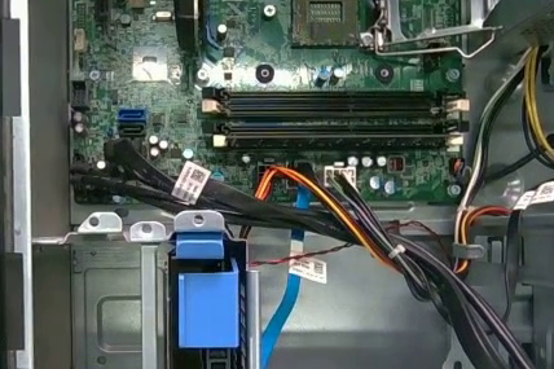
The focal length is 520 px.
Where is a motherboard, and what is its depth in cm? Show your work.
Location: (223, 53)
Endpoints: (71, 62), (461, 62)
Size in pixels = 461 − 71 = 390 px
True size ≈ 24.6 cm
Distance from the camera = focal length × true size / size in pixels = 520 × 24.6 / 390 = 32.8 cm
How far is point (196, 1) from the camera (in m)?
0.252
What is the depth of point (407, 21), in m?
0.322
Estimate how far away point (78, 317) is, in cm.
33.5
